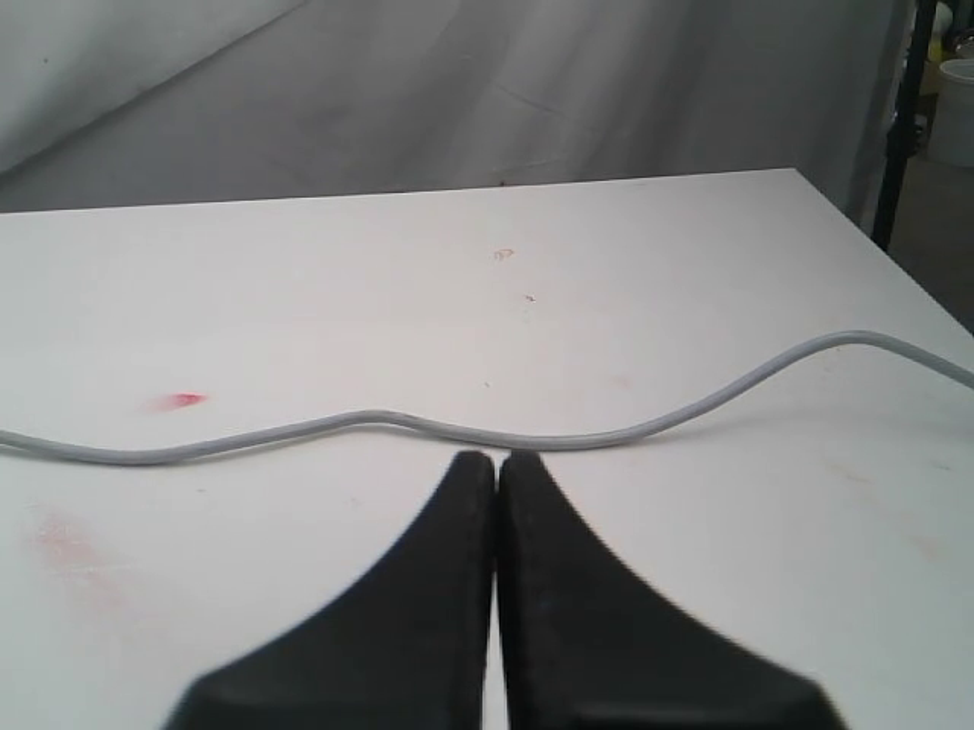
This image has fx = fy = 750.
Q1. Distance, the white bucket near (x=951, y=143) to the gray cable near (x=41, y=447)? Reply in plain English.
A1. I get 117.7 inches.

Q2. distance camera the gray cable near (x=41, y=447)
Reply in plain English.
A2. I'd say 16.1 inches.

